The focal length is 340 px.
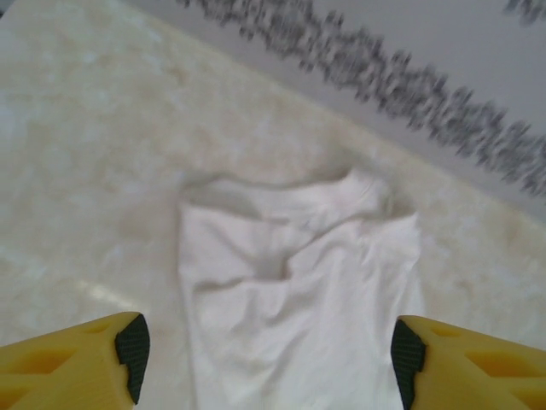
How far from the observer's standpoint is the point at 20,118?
0.274 m

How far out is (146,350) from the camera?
0.308 feet

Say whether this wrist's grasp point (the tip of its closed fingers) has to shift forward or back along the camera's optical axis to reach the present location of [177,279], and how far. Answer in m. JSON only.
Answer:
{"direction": "forward", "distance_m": 0.191}

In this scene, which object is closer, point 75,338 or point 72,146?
point 75,338

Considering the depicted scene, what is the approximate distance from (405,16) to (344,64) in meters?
0.067

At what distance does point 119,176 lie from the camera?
0.939 ft

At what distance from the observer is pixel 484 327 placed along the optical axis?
0.351 metres

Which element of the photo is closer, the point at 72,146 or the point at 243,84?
the point at 72,146

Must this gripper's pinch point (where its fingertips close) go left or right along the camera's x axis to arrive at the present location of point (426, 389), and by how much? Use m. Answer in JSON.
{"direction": "right", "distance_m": 0.035}

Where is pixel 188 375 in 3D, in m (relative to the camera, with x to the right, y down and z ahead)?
(-0.065, 0.138, 0.274)

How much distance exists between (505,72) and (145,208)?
0.293m

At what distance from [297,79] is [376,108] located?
0.266ft

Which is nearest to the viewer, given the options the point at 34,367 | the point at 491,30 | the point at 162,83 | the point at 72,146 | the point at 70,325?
the point at 34,367

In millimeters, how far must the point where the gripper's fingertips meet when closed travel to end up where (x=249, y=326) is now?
211

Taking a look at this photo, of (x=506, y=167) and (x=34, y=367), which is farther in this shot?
(x=506, y=167)

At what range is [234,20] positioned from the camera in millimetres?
283

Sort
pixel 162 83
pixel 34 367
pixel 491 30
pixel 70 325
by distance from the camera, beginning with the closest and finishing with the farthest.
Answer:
pixel 34 367
pixel 491 30
pixel 70 325
pixel 162 83

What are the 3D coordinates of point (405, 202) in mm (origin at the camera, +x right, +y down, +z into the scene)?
(145, -6, 351)

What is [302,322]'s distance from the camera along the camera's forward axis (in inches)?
11.97

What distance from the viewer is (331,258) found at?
32.1 cm

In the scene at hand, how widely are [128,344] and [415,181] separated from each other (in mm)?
343

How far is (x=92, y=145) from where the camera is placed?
0.285m

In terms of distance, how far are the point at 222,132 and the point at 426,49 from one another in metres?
0.180

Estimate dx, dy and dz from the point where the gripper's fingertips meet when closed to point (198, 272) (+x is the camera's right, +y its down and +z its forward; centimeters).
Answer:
(-6.0, 2.1, 19.6)

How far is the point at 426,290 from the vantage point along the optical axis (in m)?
0.342

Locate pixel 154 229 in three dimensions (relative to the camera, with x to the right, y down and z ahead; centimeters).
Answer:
(-9.6, 1.8, 28.6)

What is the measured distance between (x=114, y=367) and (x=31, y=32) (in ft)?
1.078
